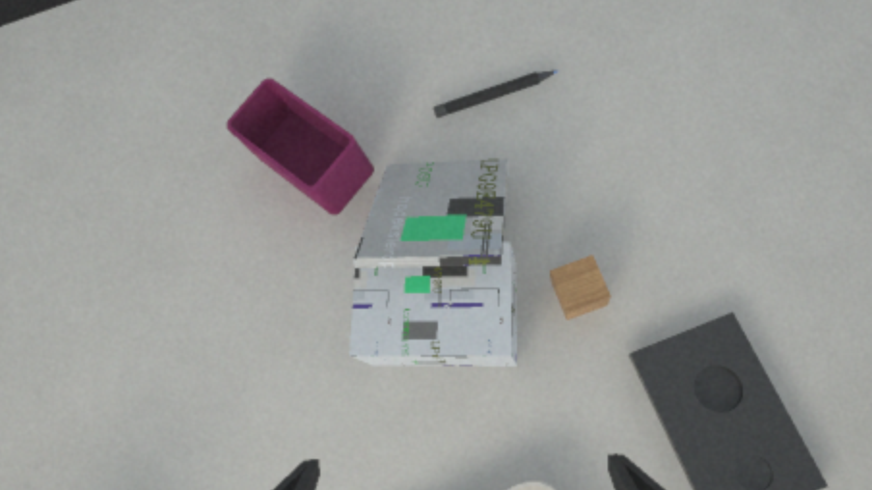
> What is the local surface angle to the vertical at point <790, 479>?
Around 90 deg
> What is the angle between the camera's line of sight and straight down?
Around 20 deg
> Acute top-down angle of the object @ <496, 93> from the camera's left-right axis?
Around 15 deg
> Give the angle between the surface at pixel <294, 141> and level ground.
Around 0 deg
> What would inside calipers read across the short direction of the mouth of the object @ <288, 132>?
Around 0.044 meters
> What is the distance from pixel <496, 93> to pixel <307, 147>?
Around 0.153 meters
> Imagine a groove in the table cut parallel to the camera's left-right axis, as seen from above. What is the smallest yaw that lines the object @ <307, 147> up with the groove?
Around 39 deg
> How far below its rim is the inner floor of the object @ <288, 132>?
Around 0.048 meters
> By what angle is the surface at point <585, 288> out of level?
Around 0 deg
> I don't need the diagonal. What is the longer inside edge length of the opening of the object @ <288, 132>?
Around 0.086 meters
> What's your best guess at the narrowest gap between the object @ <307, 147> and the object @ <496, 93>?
Around 0.060 meters
